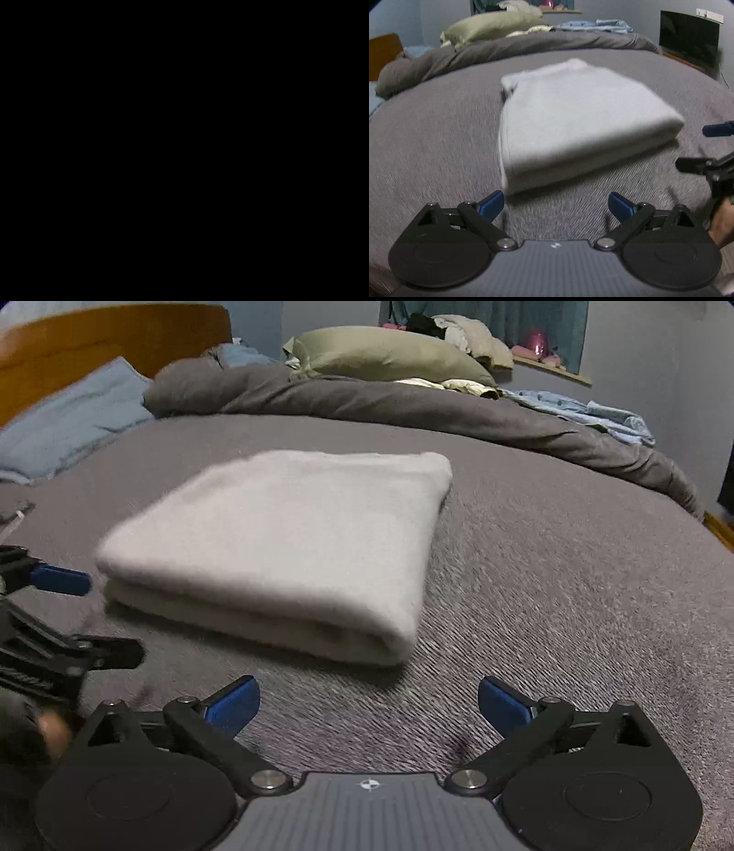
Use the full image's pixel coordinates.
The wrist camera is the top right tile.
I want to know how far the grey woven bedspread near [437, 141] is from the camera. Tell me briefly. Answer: 26.0cm or so.
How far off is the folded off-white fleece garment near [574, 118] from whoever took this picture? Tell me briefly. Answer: 18.9cm.
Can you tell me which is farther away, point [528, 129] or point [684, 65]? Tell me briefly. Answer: I'd go with point [684, 65].
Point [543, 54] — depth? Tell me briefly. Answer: It's 72.9cm away.
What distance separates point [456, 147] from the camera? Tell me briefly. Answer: 24.3cm or so.
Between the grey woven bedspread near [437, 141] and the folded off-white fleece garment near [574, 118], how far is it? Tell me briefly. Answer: approx 24.7cm
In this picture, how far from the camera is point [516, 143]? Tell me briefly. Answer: 16.3cm, roughly.
